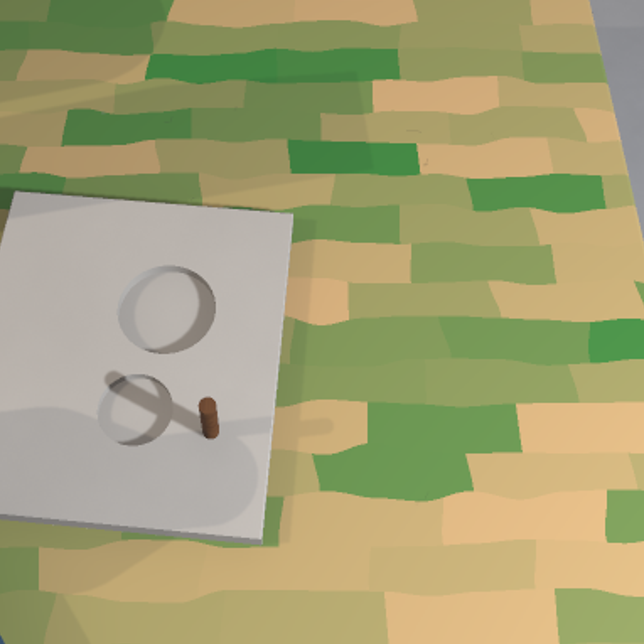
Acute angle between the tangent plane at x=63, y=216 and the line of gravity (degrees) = 90 degrees
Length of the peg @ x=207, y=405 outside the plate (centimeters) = 2.5 centimetres
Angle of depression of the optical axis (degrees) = 64 degrees
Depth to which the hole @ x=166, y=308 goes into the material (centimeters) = 0.5 centimetres
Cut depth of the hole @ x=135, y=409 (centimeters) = 0.4 centimetres
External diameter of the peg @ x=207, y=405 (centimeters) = 0.6 centimetres
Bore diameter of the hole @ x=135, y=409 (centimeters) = 2.8 centimetres
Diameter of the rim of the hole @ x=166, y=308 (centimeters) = 3.8 centimetres
